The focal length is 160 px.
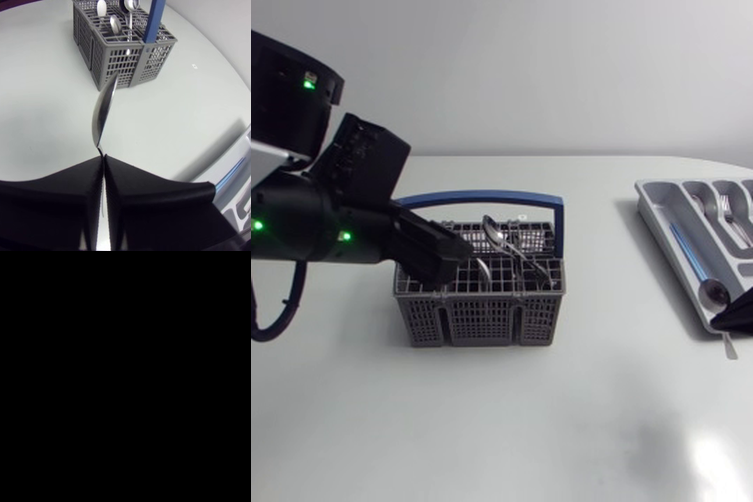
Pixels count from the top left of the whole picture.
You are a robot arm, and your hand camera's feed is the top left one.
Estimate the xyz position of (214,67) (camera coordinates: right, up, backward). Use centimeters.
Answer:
(31.9, 19.7, -46.9)

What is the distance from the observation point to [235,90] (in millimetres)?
445

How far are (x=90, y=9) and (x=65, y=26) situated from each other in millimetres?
193

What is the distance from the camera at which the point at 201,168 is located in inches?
11.28

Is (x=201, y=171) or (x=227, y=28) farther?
(x=227, y=28)

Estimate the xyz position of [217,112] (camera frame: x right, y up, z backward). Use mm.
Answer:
(246, 30, -369)

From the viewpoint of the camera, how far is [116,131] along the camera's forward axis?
0.922 ft

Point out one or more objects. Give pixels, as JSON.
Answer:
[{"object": "spoon", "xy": [104, 115]}]

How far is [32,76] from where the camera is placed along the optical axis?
0.290 meters

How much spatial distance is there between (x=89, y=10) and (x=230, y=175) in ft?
1.529

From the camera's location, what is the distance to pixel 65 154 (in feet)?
0.793

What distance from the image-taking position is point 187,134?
1.028 feet

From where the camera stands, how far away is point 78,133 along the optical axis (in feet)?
0.861

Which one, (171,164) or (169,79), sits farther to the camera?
(169,79)

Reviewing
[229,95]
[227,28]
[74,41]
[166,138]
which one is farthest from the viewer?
[227,28]

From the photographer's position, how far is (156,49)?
0.839ft

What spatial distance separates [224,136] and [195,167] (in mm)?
133

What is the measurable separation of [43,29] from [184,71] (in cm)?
43.6
